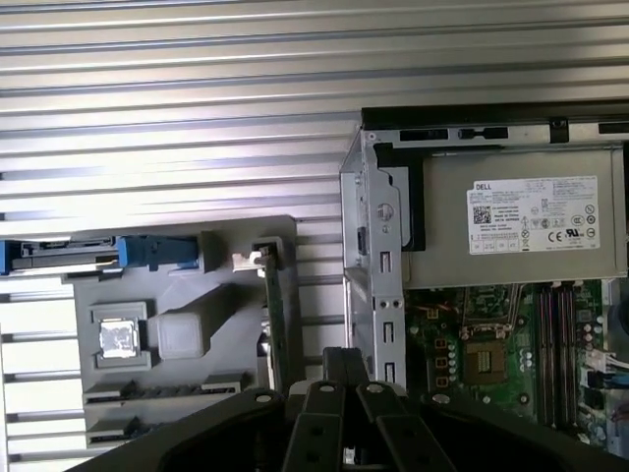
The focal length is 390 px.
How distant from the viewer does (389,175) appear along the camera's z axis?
20.9 centimetres

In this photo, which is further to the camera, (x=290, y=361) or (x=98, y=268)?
(x=290, y=361)

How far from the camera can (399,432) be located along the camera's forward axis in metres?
0.09

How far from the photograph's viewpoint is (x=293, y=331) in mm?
376

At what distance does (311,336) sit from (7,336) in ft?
0.98

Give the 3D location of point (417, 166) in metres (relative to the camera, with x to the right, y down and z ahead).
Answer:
(0.056, -0.040, 0.211)

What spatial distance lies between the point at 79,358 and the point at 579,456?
413mm

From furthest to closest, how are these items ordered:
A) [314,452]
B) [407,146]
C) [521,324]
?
[521,324] > [407,146] > [314,452]

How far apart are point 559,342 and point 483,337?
0.237ft

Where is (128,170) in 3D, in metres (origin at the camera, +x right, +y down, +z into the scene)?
(-0.182, -0.068, 0.377)

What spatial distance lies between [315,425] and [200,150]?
0.34m

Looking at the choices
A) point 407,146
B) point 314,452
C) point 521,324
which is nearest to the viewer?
point 314,452

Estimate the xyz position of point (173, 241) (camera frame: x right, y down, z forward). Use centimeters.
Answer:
(-10.6, 0.1, 28.9)

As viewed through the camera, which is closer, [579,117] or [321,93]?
[579,117]

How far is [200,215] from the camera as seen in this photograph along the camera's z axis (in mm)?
377

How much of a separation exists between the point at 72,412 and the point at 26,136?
0.905 feet

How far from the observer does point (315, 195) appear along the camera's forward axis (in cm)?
37.8

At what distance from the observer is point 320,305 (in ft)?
1.25

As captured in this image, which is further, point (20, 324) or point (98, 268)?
point (20, 324)

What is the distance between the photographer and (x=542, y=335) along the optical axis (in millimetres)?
364

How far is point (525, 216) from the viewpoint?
22.5 cm

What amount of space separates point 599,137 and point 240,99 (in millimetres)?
293

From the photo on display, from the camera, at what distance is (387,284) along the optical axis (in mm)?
209
